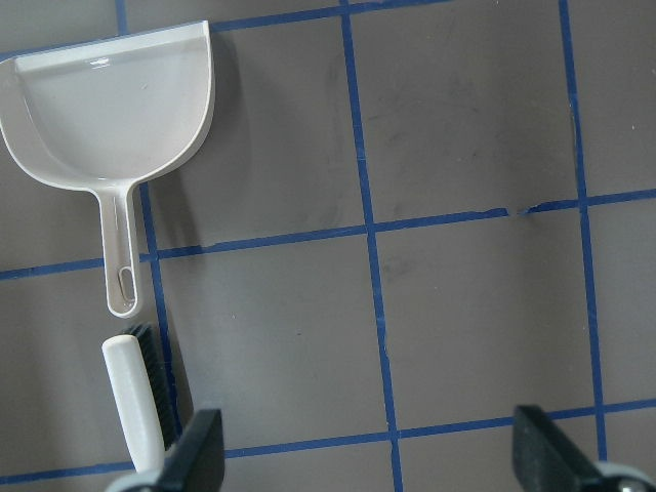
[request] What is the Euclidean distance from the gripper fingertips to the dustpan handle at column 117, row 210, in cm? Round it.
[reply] 40 centimeters
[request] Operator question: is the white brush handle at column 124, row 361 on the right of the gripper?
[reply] no
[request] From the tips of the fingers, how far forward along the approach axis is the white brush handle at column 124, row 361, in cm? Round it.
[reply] 32 centimeters
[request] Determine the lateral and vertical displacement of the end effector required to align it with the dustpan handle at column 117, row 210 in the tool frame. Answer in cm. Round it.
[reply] left by 23 centimeters, then up by 6 centimeters
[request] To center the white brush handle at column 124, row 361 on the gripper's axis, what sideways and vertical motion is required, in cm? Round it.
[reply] left by 22 centimeters, then down by 9 centimeters
